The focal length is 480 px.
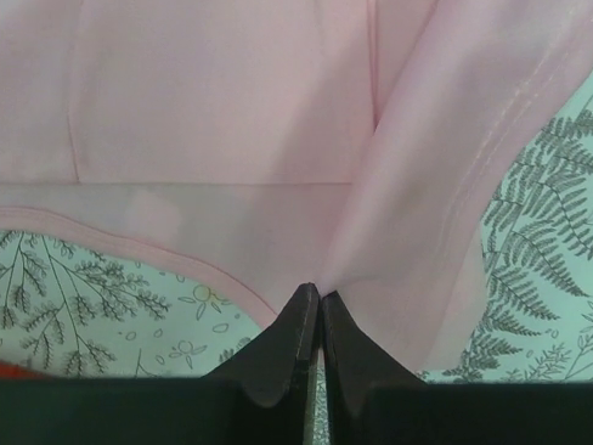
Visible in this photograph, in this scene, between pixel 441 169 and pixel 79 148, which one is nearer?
pixel 441 169

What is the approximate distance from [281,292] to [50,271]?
0.116 meters

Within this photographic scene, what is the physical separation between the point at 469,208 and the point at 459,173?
0.058 feet

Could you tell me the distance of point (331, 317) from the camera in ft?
0.363

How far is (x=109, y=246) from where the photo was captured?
0.765 feet

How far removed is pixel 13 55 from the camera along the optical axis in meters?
0.199

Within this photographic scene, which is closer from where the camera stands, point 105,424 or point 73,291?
point 105,424

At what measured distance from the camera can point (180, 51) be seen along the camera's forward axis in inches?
7.63

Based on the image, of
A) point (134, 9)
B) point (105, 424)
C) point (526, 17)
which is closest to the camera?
point (105, 424)

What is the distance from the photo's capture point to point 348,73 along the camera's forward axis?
0.626 ft

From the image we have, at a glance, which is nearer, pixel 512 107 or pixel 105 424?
pixel 105 424

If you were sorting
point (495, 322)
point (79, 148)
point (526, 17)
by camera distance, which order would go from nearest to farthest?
point (526, 17) → point (79, 148) → point (495, 322)

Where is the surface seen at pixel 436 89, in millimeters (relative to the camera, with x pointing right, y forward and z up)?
(52, 174, 49)

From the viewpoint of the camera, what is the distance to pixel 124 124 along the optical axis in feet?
0.680

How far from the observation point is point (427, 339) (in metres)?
0.222

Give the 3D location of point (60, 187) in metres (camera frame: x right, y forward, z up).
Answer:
(-0.107, 0.221, 0.016)

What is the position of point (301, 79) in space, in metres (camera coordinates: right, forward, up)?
(0.002, 0.194, 0.057)

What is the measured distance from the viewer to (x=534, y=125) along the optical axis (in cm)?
18.6

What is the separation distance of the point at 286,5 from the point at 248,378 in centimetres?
15.1

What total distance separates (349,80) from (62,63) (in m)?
0.116

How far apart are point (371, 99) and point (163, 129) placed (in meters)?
0.088

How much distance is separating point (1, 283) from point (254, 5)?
0.187 metres

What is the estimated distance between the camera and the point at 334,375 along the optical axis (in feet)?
0.256
